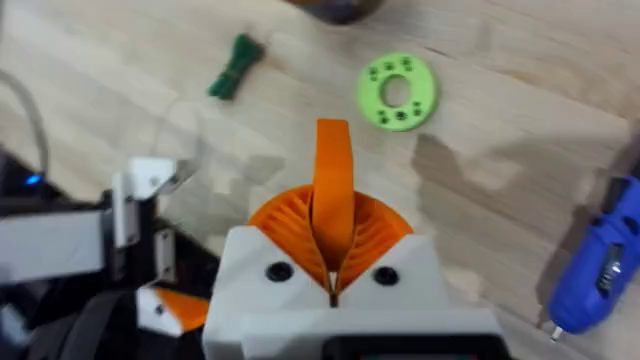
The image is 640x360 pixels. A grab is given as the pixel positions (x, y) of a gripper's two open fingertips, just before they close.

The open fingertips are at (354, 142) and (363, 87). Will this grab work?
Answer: No

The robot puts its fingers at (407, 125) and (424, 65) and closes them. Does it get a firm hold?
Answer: No

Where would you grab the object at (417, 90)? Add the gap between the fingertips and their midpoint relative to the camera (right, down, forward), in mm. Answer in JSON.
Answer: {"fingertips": [[372, 127], [394, 52]], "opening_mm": 90, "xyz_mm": [69, -99, 432]}

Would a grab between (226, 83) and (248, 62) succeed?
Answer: No

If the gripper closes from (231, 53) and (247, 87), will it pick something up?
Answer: Yes

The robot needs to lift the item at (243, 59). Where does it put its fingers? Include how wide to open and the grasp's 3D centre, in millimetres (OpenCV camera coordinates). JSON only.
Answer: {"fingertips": [[221, 62], [251, 85]], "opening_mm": 60, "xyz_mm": [-121, -138, 503]}

